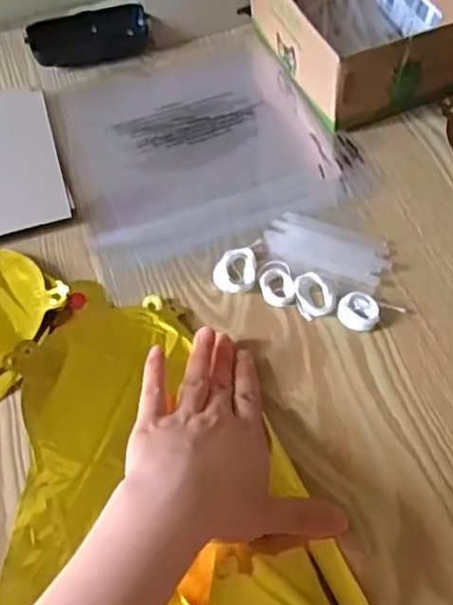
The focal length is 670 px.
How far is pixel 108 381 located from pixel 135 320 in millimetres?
48

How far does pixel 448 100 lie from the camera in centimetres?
58.1

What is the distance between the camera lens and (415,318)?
44.9cm

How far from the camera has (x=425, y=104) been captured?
0.575m

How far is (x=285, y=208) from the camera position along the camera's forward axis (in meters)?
0.518

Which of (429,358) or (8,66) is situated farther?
(8,66)

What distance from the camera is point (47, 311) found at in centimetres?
47.5

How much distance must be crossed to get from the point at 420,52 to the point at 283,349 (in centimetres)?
27.2

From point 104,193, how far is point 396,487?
32.3 cm

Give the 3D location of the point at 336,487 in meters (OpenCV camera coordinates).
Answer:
(0.063, 0.107, 0.382)

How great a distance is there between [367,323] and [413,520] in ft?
0.434

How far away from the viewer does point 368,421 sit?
407mm

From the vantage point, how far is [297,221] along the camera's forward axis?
0.507m

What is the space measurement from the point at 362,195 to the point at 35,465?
0.307 meters

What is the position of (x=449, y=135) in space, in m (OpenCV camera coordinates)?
(0.185, -0.137, 0.558)

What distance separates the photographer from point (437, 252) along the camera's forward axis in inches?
18.93

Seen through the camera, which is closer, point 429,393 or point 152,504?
point 152,504

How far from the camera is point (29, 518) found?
391 mm

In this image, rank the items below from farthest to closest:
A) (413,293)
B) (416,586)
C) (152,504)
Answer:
1. (413,293)
2. (416,586)
3. (152,504)

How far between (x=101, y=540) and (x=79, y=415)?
0.479ft

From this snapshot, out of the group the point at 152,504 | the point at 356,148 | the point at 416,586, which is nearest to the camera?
the point at 152,504

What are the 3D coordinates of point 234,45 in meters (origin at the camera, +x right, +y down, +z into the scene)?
(0.008, -0.247, 0.661)

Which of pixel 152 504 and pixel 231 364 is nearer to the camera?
pixel 152 504
